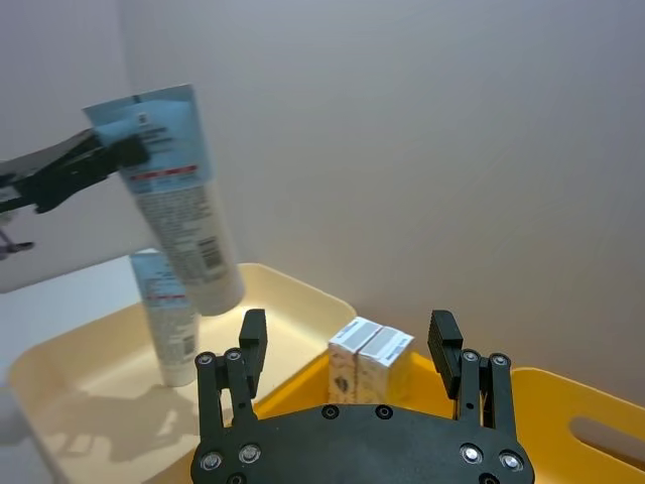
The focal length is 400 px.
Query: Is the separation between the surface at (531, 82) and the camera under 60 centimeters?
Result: yes
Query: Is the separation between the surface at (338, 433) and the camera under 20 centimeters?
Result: yes
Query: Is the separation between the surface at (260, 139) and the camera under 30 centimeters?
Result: no
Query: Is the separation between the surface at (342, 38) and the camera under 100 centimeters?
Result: yes
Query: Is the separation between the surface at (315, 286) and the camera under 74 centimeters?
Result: yes
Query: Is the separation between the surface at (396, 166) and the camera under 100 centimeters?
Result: yes
